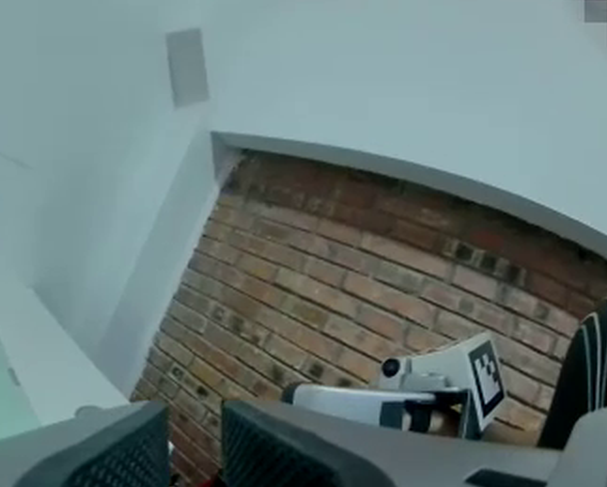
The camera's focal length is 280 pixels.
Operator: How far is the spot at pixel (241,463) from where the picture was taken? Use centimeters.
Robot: 8.8 centimeters
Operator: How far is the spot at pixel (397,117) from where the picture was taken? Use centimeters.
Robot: 71.0 centimeters
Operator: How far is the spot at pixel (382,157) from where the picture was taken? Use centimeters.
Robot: 69.9 centimeters
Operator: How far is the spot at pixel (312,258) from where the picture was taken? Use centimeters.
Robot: 78.4 centimeters
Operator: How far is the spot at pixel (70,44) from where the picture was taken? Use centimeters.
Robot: 44.5 centimeters
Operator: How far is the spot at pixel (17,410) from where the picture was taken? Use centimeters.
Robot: 17.3 centimeters
